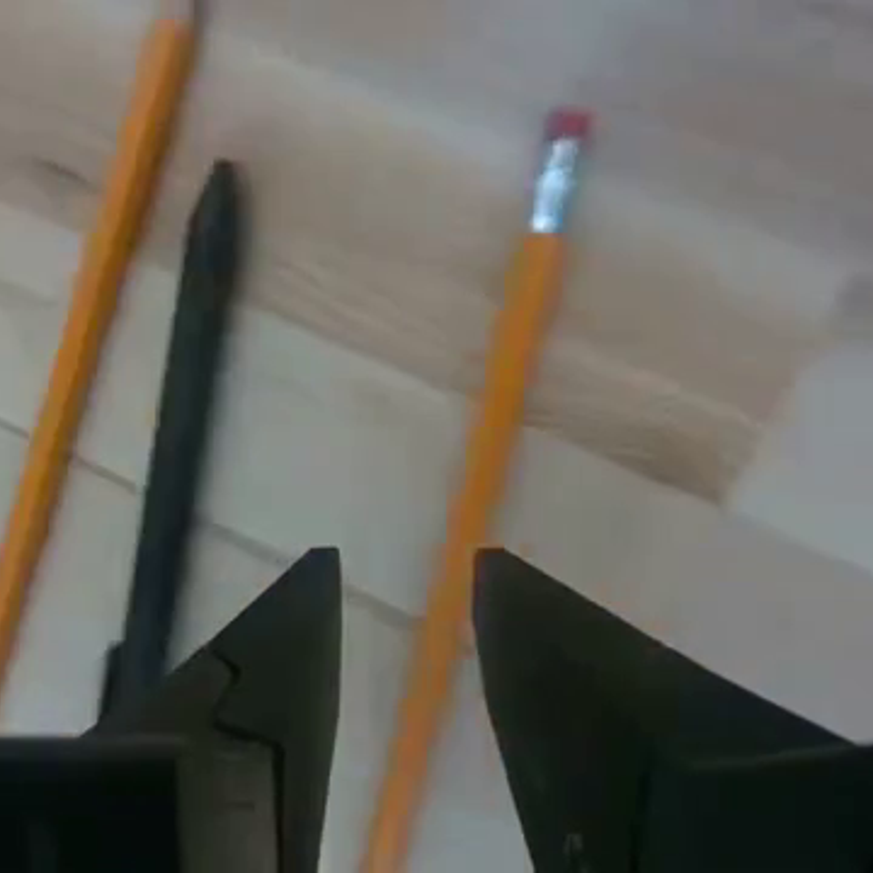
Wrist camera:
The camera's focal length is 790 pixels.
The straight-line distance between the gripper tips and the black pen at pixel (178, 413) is 6.4 cm.
